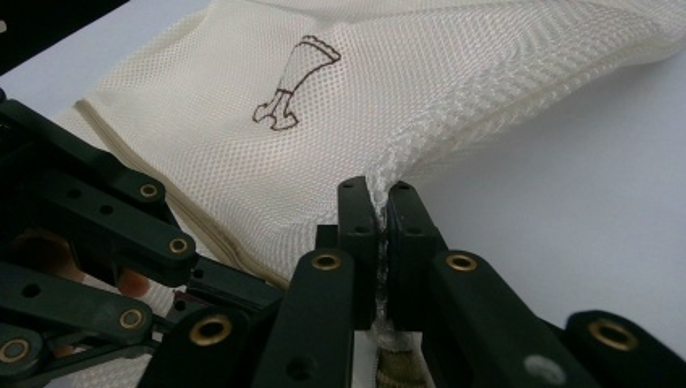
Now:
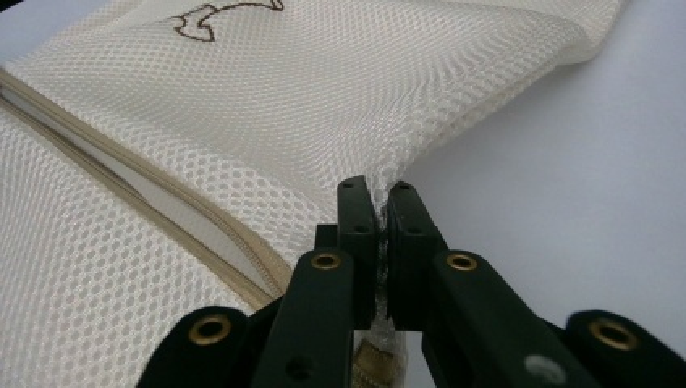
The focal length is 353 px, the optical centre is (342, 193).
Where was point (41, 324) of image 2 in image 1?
hidden
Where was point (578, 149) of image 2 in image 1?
[647, 150]
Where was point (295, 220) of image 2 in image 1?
hidden
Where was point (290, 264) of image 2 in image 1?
hidden
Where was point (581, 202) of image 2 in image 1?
[654, 203]
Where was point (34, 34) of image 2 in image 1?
[108, 51]
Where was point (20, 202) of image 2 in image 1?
hidden
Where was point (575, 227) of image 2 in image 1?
[648, 227]
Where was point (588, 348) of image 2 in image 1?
on the gripper
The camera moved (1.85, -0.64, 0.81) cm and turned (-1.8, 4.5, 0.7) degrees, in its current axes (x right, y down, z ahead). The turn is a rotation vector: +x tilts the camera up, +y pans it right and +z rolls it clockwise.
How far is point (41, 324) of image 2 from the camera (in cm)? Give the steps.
In image 1: hidden, so can't triangulate
Depth by eye ≈ 13.9 cm
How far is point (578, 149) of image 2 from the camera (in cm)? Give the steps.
In image 1: (647, 150)
Lens distortion: small
Without the rotation = (647, 150) rotated by (1.8, -4.5, -0.7) degrees = (602, 138)
Disparity in x = 602 - 578 = 24 px
Pixels from centre = 602 - 342 = 260 px
Depth = (focal length · move right - pixels from centre · move ahead) / disparity = (353 · 1.85 - 260 · 0.81) / 24 = (653.05 - 210.6) / 24 = 442.45 / 24 = 18.4 cm
